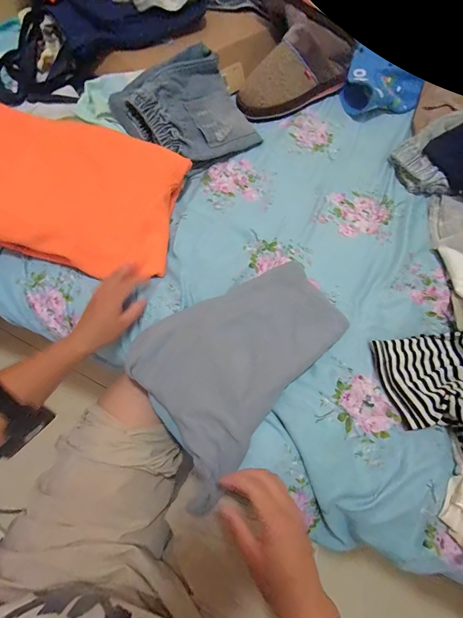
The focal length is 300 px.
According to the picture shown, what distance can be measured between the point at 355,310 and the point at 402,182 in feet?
1.062

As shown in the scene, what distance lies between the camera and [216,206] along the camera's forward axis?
22.74 inches

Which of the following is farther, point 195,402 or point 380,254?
point 380,254

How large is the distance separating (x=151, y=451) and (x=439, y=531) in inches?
14.97

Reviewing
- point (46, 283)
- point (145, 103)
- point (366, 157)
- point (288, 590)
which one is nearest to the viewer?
point (288, 590)

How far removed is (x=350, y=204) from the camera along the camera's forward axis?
60.5 centimetres

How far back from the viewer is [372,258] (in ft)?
1.785

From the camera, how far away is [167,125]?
55.8 centimetres

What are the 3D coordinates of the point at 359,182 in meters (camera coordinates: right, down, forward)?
(0.262, -0.259, 0.622)

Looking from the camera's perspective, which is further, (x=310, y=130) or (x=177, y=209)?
(x=310, y=130)

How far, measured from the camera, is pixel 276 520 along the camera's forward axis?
0.274m

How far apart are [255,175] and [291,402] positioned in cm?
45.0

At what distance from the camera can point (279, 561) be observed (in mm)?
266

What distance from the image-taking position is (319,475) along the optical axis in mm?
387

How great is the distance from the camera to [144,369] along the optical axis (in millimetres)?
412

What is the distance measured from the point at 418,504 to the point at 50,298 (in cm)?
59.5

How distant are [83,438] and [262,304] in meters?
0.305

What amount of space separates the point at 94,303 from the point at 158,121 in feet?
1.169

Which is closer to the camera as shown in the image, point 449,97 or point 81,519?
point 81,519

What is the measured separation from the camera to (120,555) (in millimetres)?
366

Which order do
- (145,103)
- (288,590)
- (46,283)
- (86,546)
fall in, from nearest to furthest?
(288,590) → (86,546) → (46,283) → (145,103)

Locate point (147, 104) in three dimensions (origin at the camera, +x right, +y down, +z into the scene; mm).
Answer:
(-149, -365, 543)

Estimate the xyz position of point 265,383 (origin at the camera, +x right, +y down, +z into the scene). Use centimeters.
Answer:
(4.3, 9.5, 38.9)
